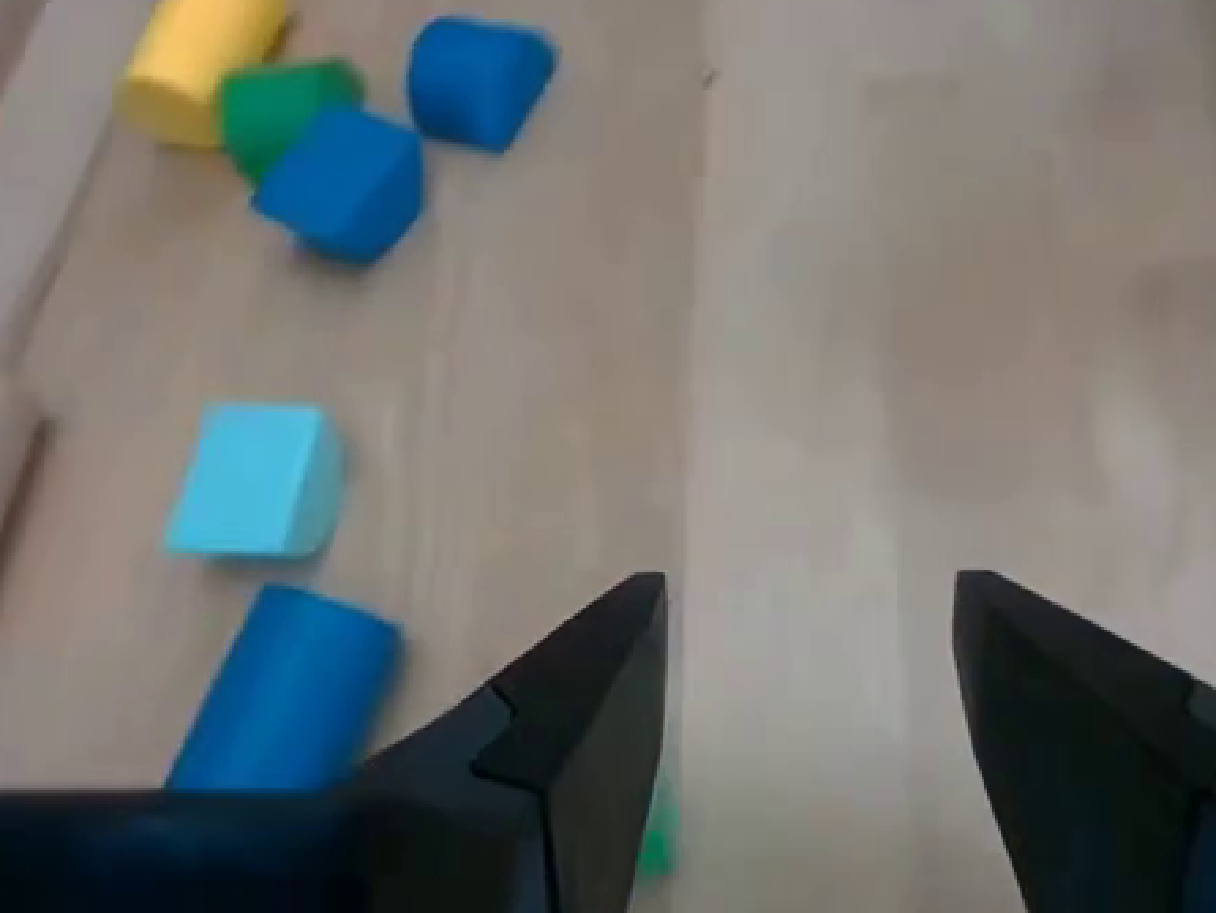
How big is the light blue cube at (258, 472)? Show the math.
Real size: about 3.8 cm
Endpoints: (248, 563), (266, 403)
Apparent size = sqrt((266 - 248)^2 + (563 - 403)^2) = 161 px
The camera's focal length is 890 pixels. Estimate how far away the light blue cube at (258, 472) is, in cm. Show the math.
Depth = focal length * real size / apparent size = 890 * 3.8 / 161 = 21.0 cm
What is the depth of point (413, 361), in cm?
22.8
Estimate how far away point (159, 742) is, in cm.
19.2
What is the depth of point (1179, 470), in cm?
19.4
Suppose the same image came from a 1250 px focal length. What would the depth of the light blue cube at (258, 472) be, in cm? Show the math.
Depth = focal length * real size / apparent size = 1250 * 3.8 / 161 = 29.5 cm
